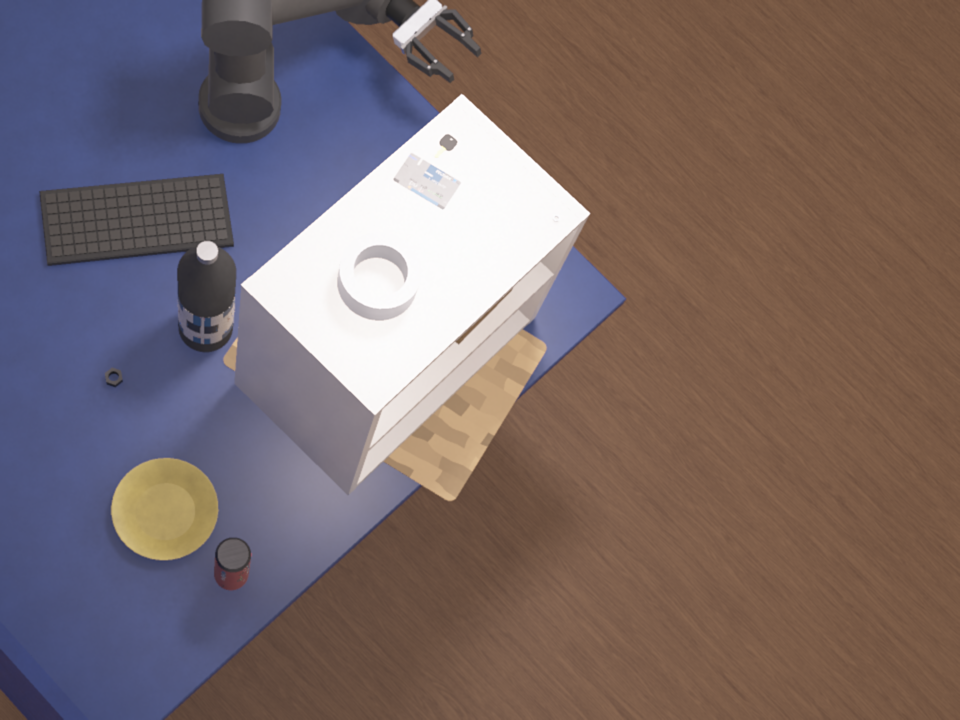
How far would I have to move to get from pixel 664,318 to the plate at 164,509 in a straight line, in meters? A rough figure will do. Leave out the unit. 1.5
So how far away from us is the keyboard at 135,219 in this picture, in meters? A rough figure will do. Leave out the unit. 2.7
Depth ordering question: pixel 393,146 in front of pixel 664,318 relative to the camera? Yep
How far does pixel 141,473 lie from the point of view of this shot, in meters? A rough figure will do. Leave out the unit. 2.6
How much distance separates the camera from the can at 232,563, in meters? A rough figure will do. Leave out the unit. 2.5
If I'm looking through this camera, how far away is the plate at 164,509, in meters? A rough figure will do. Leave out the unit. 2.6
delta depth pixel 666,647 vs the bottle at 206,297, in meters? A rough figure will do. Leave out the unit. 1.0
